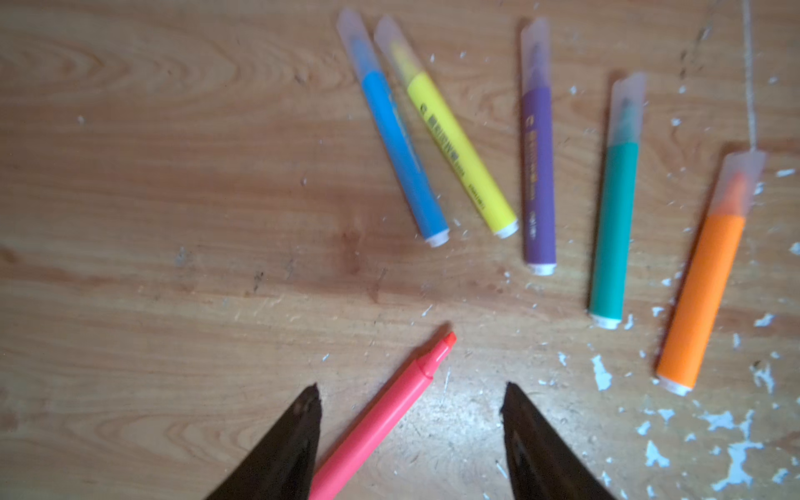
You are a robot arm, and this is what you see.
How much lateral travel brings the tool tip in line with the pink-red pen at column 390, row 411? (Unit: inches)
left by 0.3
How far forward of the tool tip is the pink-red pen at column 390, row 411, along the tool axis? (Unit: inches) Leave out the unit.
1.6
